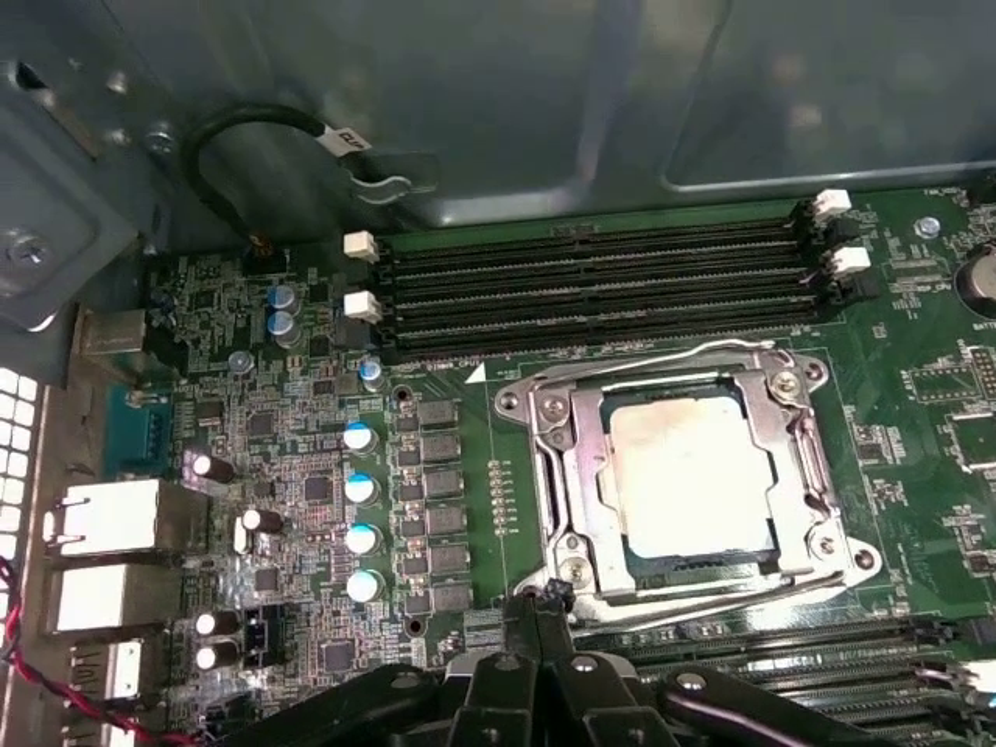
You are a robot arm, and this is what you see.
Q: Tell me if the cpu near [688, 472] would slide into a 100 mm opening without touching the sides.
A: yes
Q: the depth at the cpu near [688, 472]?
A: The cpu near [688, 472] lies at roughly 17.4 cm from the camera.
